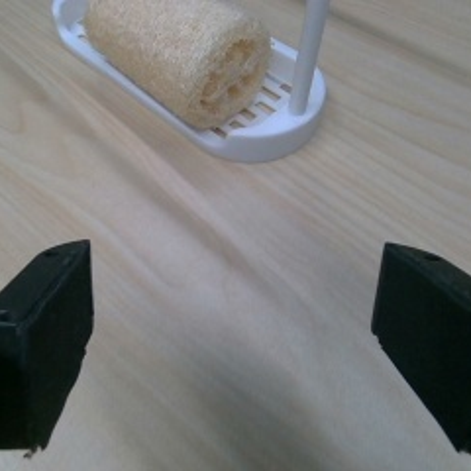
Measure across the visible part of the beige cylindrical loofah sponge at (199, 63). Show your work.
Physical size ≈ 7.0 cm
Endpoints: (112, 63), (267, 63)
Size in pixels = 267 - 112 = 155 px
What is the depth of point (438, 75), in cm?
21.1
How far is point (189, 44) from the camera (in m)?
0.164
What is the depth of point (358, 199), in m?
0.176
